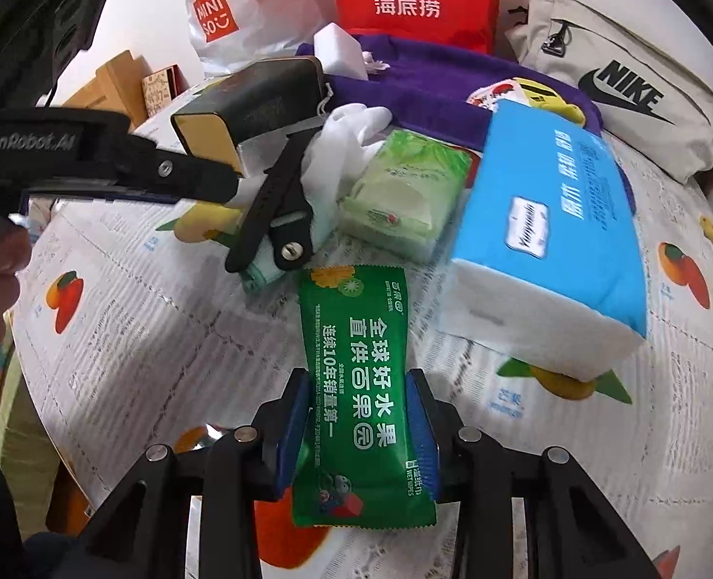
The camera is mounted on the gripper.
Say the depth of the fruit-print tablecloth at (154, 340).
Its depth is about 146 millimetres.

Estimate the distance between the camera and point (322, 94).
I'd estimate 238 millimetres.

i need the depth for the green wet-wipe packet at (357, 358)
Approximately 121 millimetres.

quick q: point (217, 228) farther from cam than point (532, 253)?
Yes.

How long would a straight line from point (398, 540) to the fruit-print tablecloth at (154, 340) be?
I'd say 163 millimetres.

Please estimate how far point (228, 216) lies from the green wet-wipe packet at (357, 358).
About 139 millimetres, straight-line.

Depth reading at point (228, 216)?
The depth is 192 millimetres.

